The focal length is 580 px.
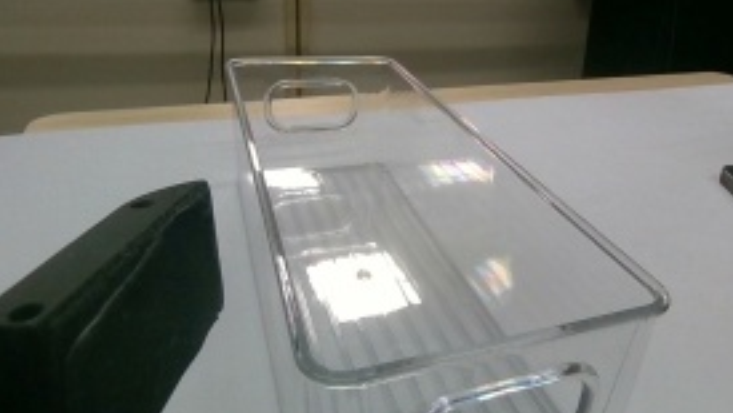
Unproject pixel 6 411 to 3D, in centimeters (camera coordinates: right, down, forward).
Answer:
(-3.4, 1.9, 6.1)

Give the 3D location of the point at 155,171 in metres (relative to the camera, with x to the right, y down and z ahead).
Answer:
(-0.130, -0.022, 0.376)

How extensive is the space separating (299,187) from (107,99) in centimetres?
125.7

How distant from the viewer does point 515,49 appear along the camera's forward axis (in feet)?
6.020

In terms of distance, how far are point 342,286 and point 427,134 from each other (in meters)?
0.089

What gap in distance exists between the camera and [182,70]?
147.2 centimetres

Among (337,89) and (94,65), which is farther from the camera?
(94,65)

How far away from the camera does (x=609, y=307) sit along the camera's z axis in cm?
17.1

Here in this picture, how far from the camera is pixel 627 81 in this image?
2.184ft

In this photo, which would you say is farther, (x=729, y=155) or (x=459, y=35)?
(x=459, y=35)

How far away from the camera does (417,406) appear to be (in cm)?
13.9

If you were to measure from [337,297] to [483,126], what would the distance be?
0.791ft

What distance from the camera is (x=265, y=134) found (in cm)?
35.9

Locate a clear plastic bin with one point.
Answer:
(614, 275)

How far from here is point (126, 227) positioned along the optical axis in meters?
0.076

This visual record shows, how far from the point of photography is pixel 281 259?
15.7 centimetres

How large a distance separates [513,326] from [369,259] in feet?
0.276

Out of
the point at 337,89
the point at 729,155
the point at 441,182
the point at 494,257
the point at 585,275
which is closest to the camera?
the point at 585,275
